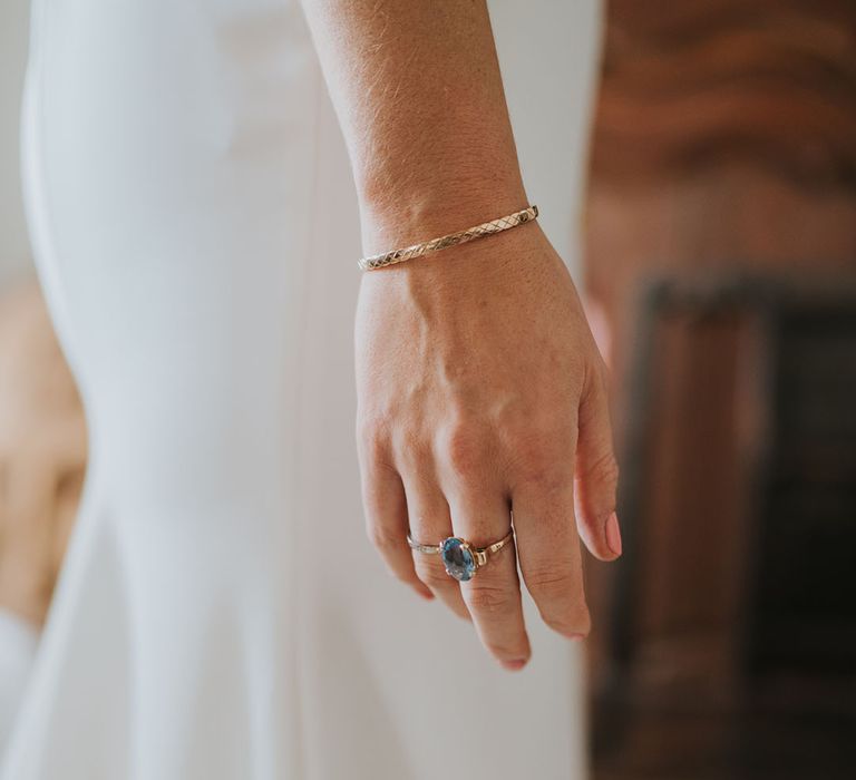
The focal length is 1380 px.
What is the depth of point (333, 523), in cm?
53.0
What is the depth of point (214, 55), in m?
0.517
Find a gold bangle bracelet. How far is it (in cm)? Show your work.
Pixel: (449, 240)
Opposite edges: (360, 266), (536, 213)
Apparent span = sqrt((536 - 360)**2 + (266 - 213)**2) = 184 px
Physical span ~ 6.1 cm
Depth = focal length * physical span / apparent span = 1380 * 6.1 / 184 = 45.8 cm
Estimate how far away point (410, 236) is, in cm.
45.9
